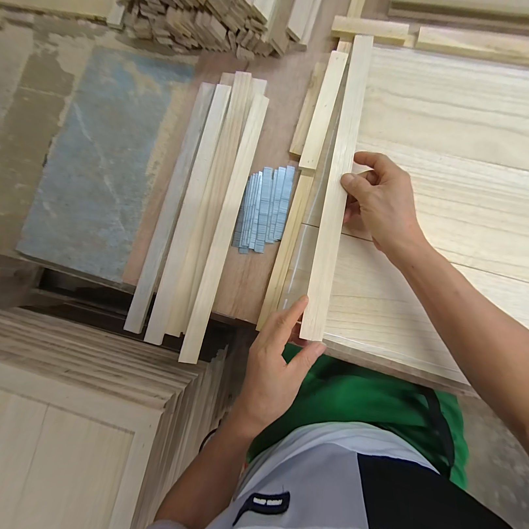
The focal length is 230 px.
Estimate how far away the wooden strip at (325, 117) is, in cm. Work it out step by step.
Edge pixels: (340, 51), (306, 169)
Real span ≈ 18.4 cm
Span in pixels = √((340 - 306)² + (169 - 51)²) = 123 px
Distance from the camera = focal length × real span / span in pixels = 230 × 18.4 / 123 = 34.4 cm
